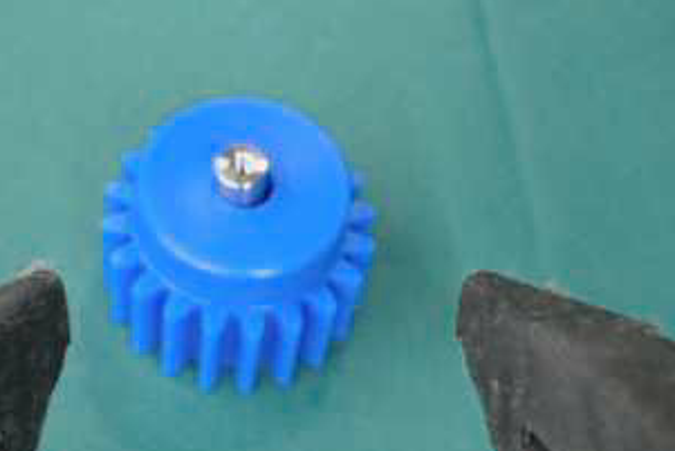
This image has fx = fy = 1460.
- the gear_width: 63 mm
